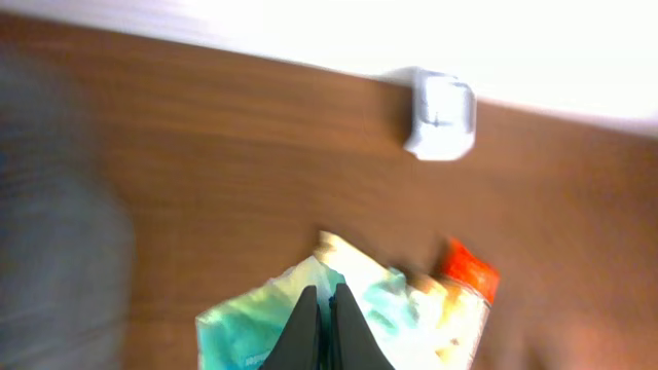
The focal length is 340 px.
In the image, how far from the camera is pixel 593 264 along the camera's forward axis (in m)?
0.63

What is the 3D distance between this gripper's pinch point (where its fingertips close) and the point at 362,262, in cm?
41.0

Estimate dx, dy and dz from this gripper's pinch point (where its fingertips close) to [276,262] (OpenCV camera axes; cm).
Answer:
(-7.7, 7.7, 38.7)

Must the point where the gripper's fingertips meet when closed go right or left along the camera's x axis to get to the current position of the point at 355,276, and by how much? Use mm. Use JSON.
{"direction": "right", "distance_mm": 37}

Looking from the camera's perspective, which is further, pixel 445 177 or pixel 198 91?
pixel 445 177

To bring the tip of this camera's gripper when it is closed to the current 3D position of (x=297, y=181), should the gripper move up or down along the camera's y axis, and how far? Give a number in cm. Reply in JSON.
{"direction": "up", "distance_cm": 4.1}

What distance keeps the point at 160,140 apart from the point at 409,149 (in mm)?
404

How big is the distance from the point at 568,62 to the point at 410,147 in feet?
0.94

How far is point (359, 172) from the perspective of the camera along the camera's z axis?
557 millimetres

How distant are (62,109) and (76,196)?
14.4 centimetres

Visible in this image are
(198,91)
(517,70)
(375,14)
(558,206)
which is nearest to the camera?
(375,14)

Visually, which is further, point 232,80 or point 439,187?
point 439,187

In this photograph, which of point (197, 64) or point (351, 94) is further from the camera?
point (351, 94)

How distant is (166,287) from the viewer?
43.7cm

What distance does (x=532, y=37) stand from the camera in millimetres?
496

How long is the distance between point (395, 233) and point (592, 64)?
1.407ft

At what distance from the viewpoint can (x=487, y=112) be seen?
0.67 meters

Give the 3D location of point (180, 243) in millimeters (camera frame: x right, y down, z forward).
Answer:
(-205, 78, 456)

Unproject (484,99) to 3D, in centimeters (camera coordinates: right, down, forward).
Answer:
(30.8, -17.3, 66.1)

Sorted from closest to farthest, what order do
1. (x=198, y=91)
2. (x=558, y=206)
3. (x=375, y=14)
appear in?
(x=375, y=14)
(x=198, y=91)
(x=558, y=206)

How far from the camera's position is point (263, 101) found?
548 millimetres

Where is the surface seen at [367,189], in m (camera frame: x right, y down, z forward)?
(0.062, 0.006, 0.553)

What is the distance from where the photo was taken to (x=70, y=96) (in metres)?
0.47

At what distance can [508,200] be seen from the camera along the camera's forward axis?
62.1 cm

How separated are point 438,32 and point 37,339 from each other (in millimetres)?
643

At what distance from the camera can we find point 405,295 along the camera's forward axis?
0.48 meters

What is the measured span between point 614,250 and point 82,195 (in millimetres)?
915
